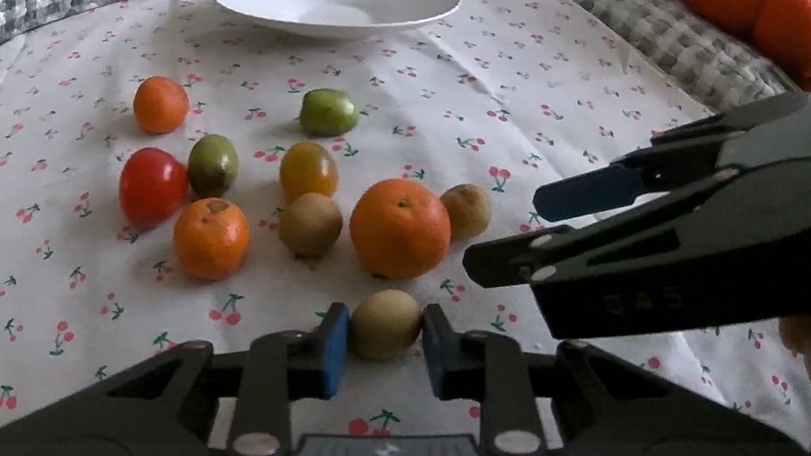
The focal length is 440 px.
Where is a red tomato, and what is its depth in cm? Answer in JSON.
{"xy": [153, 185], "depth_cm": 18.5}
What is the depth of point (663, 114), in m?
0.311
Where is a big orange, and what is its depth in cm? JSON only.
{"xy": [400, 227], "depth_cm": 17.4}
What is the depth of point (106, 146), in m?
0.236
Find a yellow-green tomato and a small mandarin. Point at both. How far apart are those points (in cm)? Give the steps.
Yellow-green tomato: at (309, 170), depth ≈ 20.7 cm
Small mandarin: at (160, 105), depth ≈ 23.5 cm
Offset in the image plane ≈ 10.8 cm
Depth offset = 23.5 - 20.7 = 2.8 cm
Total distance = √(offset in the image plane² + depth offset²) = √(10.8² + 2.8²) = 11.2 cm
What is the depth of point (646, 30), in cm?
37.9
